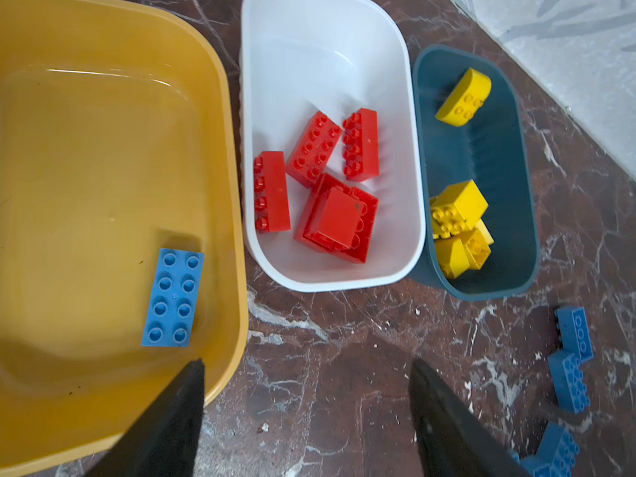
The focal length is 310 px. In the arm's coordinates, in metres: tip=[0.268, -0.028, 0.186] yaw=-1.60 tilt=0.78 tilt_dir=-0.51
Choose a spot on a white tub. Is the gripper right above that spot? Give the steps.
White tub: at (324, 51)
Where the gripper would land: (219, 317)
Error right in the image ≈ 0.100 m
Error up in the image ≈ 0.248 m
Image right, in the arm's axes = (cos(yaw), sin(yaw)) = (cos(-1.60), sin(-1.60)) = (-0.029, -1.000)
Image up, in the arm's axes = (-sin(yaw), cos(yaw)) = (1.000, -0.029)
Move = error right · image right + error up · image up = 0.100 · (-0.029, -1.000) + 0.248 · (1.000, -0.029) = (0.245, -0.107) m
New position = tip + move = (0.268, -0.028) + (0.245, -0.107) = (0.513, -0.135) m
Distance to move = √(0.245² + (-0.107)²) = 0.267 m
Lined up (within 0.02 m)? 0.267 ≥ 0.02, so no
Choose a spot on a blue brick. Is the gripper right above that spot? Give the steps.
Blue brick: at (167, 323)
Where the gripper would land: (219, 317)
Error right in the image ≈ -0.034 m
Error up in the image ≈ -0.002 m
Image right, in the arm's axes = (cos(yaw), sin(yaw)) = (cos(-1.60), sin(-1.60)) = (-0.029, -1.000)
Image up, in the arm's axes = (-sin(yaw), cos(yaw)) = (1.000, -0.029)
Move = error right · image right + error up · image up = -0.034 · (-0.029, -1.000) + (-0.002) · (1.000, -0.029) = (-0.001, 0.034) m
New position = tip + move = (0.268, -0.028) + (-0.001, 0.034) = (0.267, 0.006) m
Distance to move = √((-0.001)² + 0.034²) = 0.034 m
Lined up (within 0.02 m)? 0.034 ≥ 0.02, so no
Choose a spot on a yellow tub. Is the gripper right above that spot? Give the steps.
Yellow tub: at (59, 162)
Where the gripper would land: (219, 317)
Error right in the image ≈ -0.115 m
Error up in the image ≈ 0.104 m
Image right, in the arm's axes = (cos(yaw), sin(yaw)) = (cos(-1.60), sin(-1.60)) = (-0.029, -1.000)
Image up, in the arm's axes = (-sin(yaw), cos(yaw)) = (1.000, -0.029)
Move = error right · image right + error up · image up = -0.115 · (-0.029, -1.000) + 0.104 · (1.000, -0.029) = (0.107, 0.112) m
New position = tip + move = (0.268, -0.028) + (0.107, 0.112) = (0.375, 0.084) m
Distance to move = √(0.107² + 0.112²) = 0.155 m
Lined up (within 0.02 m)? 0.155 ≥ 0.02, so no
